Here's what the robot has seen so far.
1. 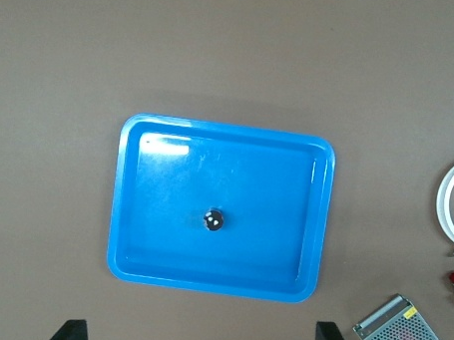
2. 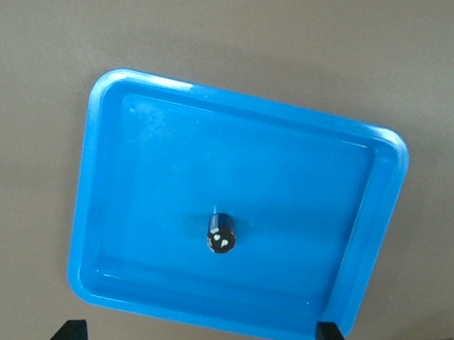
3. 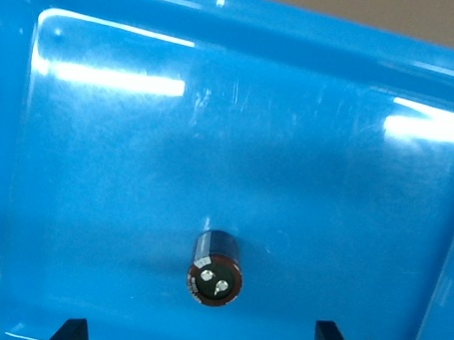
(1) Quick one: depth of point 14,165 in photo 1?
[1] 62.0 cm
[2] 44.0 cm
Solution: [1] 62.0 cm
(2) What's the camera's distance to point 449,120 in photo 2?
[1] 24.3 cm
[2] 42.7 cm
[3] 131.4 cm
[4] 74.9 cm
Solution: [2] 42.7 cm
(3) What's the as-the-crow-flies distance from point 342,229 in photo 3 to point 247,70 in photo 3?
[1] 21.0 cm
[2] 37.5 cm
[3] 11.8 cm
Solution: [3] 11.8 cm
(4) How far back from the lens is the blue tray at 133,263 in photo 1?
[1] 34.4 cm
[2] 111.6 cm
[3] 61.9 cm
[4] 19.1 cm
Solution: [3] 61.9 cm
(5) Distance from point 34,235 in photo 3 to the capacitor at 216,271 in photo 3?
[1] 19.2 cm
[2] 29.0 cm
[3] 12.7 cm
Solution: [3] 12.7 cm
